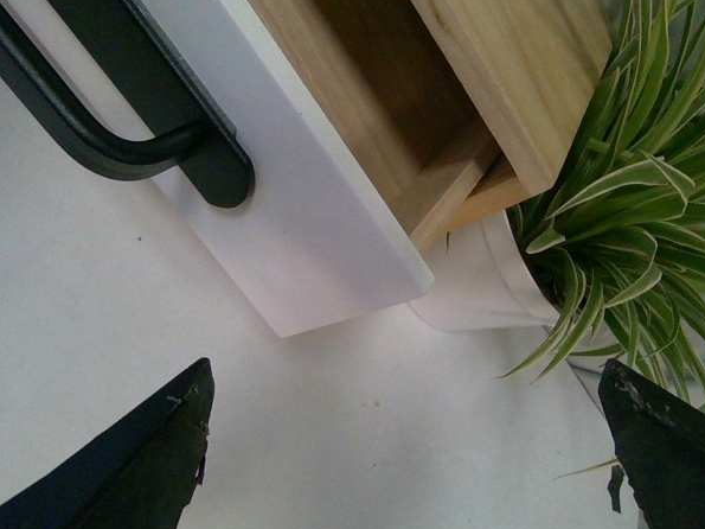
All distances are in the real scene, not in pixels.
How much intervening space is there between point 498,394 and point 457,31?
15.85 inches

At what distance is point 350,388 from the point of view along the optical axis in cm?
36.8

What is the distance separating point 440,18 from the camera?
0.569 ft

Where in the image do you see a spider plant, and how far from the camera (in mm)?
[645, 212], 271 mm

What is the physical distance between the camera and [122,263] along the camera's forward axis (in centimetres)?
28.2

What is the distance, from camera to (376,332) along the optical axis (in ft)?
1.32

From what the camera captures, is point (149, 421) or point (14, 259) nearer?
point (149, 421)

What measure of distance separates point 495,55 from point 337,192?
0.10 metres

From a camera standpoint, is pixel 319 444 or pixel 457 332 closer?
pixel 319 444

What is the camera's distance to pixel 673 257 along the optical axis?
0.30 metres

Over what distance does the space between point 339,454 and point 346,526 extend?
4.8cm

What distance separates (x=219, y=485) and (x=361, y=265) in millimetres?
206

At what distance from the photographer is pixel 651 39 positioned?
0.27 metres

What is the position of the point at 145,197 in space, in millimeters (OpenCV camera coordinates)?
(-132, -43, 302)

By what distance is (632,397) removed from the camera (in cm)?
8.8

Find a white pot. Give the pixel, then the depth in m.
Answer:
[484,288], 0.363 m

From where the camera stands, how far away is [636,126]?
0.926ft

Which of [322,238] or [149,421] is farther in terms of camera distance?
[322,238]

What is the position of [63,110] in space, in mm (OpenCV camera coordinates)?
(-70, -37, 115)
